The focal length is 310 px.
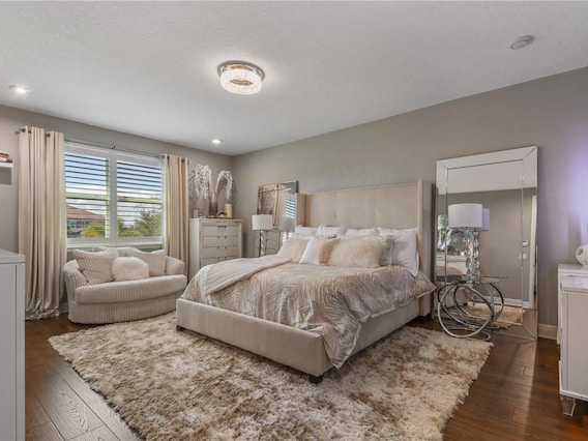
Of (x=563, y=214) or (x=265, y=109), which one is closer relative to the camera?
(x=563, y=214)

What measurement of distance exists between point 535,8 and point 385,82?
1.29 metres

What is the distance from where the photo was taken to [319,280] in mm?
2392

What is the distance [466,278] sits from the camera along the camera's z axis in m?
3.18

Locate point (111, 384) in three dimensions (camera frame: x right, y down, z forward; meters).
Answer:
(-1.25, 1.13, 2.17)

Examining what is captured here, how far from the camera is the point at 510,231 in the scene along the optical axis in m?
3.10

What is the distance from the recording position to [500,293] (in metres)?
3.12

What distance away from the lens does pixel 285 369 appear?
2.37 m

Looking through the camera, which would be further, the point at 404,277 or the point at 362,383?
the point at 404,277

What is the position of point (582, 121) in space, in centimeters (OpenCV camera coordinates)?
(269, -92, 276)

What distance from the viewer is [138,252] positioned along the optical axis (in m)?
4.44

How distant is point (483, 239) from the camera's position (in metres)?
3.26

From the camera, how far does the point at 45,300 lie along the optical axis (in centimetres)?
394

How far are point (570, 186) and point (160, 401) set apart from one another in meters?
3.84

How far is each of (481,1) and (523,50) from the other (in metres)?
0.86

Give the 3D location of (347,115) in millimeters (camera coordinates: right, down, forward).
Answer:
(713, -1392, 4054)

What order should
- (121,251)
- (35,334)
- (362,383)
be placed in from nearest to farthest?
(362,383) → (35,334) → (121,251)

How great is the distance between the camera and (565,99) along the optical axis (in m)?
2.84

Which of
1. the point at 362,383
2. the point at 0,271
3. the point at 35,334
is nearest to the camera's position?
the point at 0,271

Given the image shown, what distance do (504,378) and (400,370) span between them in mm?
732

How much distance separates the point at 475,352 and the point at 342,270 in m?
1.32

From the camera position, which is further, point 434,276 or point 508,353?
point 434,276

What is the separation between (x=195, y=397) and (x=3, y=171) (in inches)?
148
